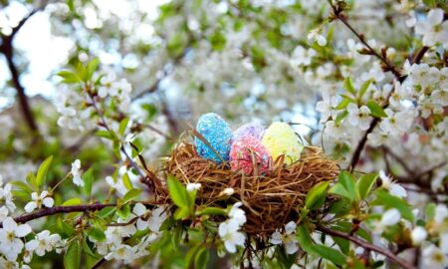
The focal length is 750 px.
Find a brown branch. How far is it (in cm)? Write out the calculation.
Position in the image: (111, 132)
Endpoints: (86, 87), (141, 176)
Apparent size = √((141 - 86)² + (176 - 87)²) = 105 px
Actual size ≈ 10.4 cm
Depth = focal length × actual size / apparent size = 750 × 10.4 / 105 = 74.3 cm
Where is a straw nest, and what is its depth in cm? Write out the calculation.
Position in the image: (256, 188)
Endpoints: (160, 184), (334, 178)
Apparent size = √((334 - 160)² + (184 - 178)²) = 174 px
Actual size ≈ 13.6 cm
Depth = focal length × actual size / apparent size = 750 × 13.6 / 174 = 58.6 cm
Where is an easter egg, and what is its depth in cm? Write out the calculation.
Position in the image: (213, 137)
Endpoints: (209, 113), (218, 162)
Apparent size = √((218 - 209)² + (162 - 113)²) = 50 px
Actual size ≈ 4.5 cm
Depth = focal length × actual size / apparent size = 750 × 4.5 / 50 = 67.5 cm
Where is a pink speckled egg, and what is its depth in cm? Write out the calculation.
Position in the image: (249, 155)
Endpoints: (231, 147), (270, 166)
Apparent size = √((270 - 231)² + (166 - 147)²) = 43 px
Actual size ≈ 3.6 cm
Depth = focal length × actual size / apparent size = 750 × 3.6 / 43 = 62.8 cm
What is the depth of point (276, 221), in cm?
56.8
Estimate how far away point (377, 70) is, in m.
0.71
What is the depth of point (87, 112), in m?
0.77
